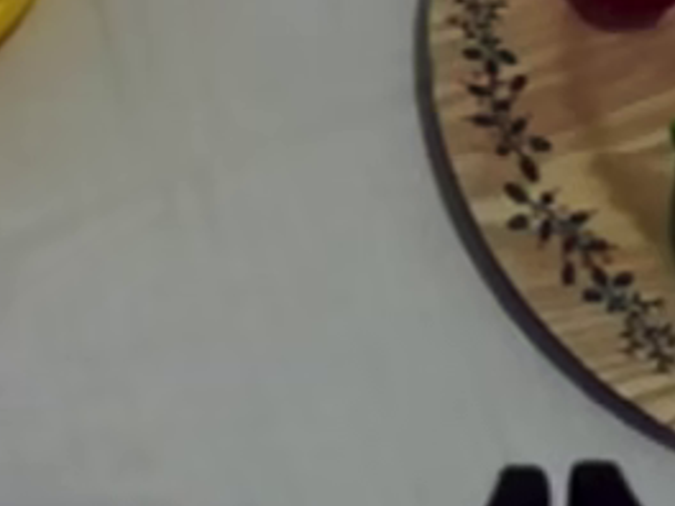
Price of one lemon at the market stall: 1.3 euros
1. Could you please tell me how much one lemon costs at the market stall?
1.3 euros
2. Can you tell how far the wooden board at (x=540, y=116) is from the camera? Round it.
35 cm.
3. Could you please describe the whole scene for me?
A round wooden board with a dark rim and a leafy vine pattern sits on a pale cloth-like surface, with part of a red item on it and a sliver of green at the right edge. Part of something yellow shows in the top left corner. Two dark gripper fingertips are visible at the bottom right.
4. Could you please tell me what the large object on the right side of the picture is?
A round wooden board
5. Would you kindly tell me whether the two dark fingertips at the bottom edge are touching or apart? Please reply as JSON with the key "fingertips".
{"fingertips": "apart"}
6. Depth of the spot at pixel (x=341, y=236) from the viewer? Round it.
35 cm.
